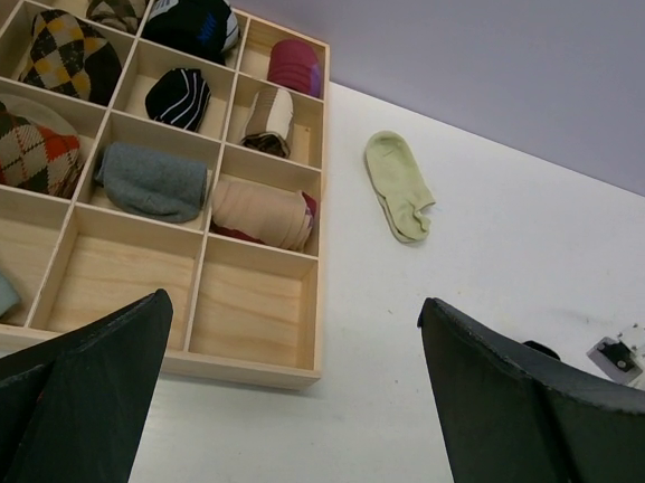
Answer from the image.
Q1. If the photo were cut along a vertical line running between the grey roll at (155, 180) and the beige roll at (261, 212), which piece would hold the beige roll at (261, 212), the right or left one?
A1. Right.

Q2. A vertical line sweeps across the photo from left to right. Which does it reach last, the grey roll at (155, 180) or the beige roll at (261, 212)?
A2. The beige roll.

